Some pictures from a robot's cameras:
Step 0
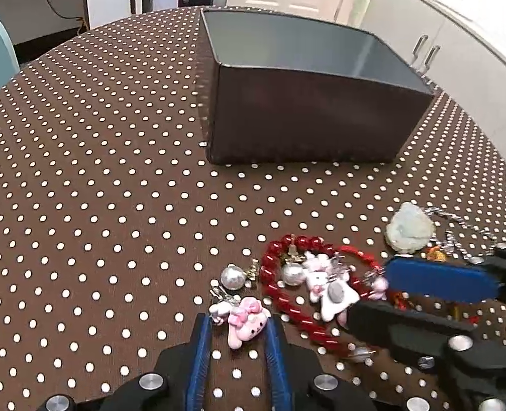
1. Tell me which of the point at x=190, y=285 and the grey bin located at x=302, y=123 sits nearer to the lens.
point at x=190, y=285
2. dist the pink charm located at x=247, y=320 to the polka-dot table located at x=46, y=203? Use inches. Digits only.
5.2
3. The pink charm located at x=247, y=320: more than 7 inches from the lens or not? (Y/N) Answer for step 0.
N
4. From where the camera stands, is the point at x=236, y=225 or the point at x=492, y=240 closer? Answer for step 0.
point at x=236, y=225
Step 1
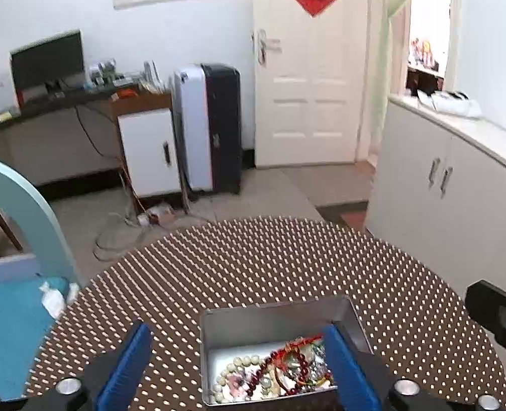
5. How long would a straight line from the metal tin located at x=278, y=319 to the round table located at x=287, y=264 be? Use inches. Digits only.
5.4
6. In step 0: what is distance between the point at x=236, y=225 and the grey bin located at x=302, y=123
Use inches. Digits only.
2.8
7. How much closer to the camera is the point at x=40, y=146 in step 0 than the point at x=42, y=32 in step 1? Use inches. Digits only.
49.7
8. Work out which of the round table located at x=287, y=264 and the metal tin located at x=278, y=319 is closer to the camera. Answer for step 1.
metal tin
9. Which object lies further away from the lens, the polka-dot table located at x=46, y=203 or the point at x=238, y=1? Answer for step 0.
point at x=238, y=1
